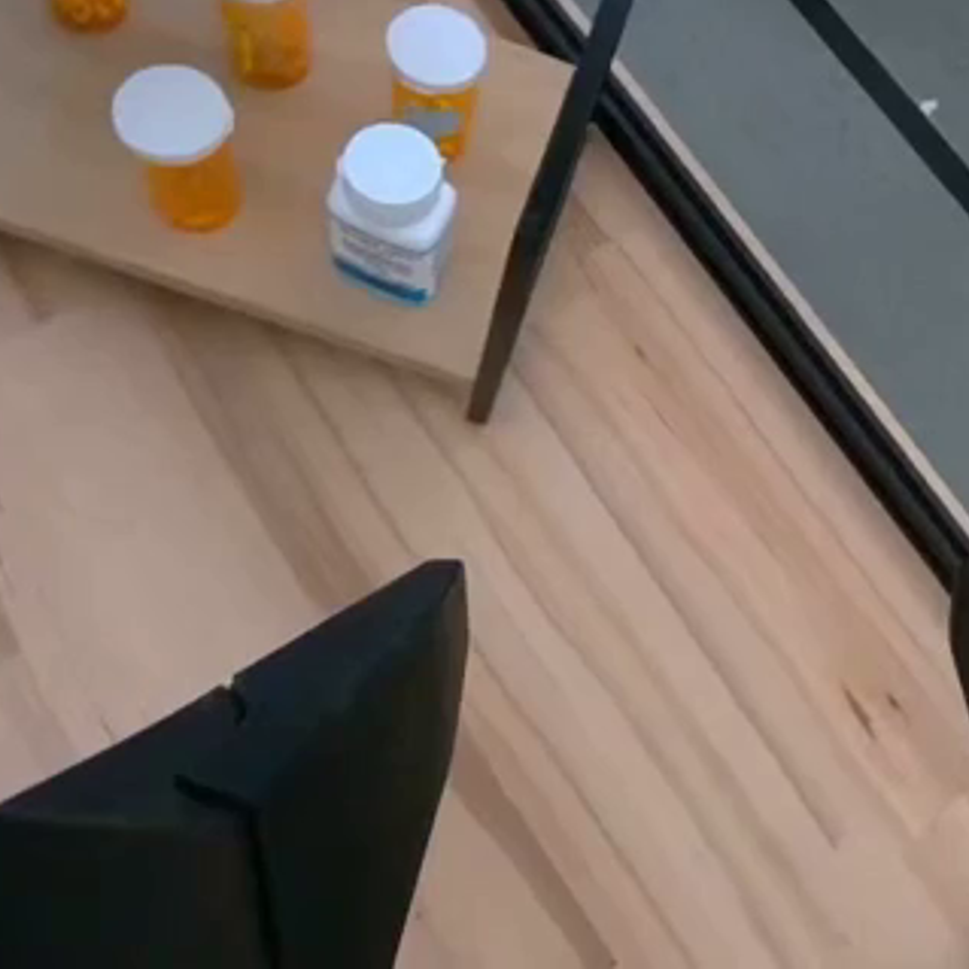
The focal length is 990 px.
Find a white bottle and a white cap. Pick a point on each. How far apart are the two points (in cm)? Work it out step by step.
White bottle: pixel (396, 198), depth ≈ 39.3 cm
White cap: pixel (171, 113), depth ≈ 40.2 cm
Offset in the image plane ≈ 10.2 cm
Depth offset = 40.2 - 39.3 = 0.9 cm
Distance = √(offset in the image plane² + depth offset²) = √(10.2² + 0.9²) = 10.2 cm
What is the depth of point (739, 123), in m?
1.72
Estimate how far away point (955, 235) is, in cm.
173.7
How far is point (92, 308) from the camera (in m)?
0.48
